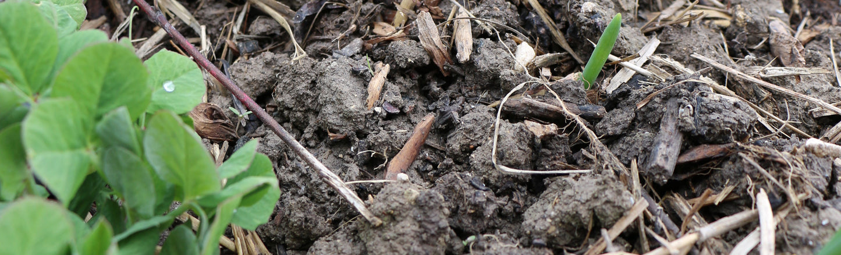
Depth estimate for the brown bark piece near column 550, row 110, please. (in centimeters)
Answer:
22.3 cm or so.
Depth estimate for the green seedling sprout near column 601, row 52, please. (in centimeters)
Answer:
22.2 cm or so.
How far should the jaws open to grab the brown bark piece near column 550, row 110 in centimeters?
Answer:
About 0.8 cm, judging by the image.
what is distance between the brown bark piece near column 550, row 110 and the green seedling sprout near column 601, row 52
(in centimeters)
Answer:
2.7 cm or so.
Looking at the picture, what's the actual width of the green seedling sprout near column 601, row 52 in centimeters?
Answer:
That'd be about 0.5 cm.
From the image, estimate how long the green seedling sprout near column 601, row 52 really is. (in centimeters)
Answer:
It's 3.0 cm long.
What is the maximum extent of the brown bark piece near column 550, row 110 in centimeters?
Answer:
Looks like 3.6 cm.
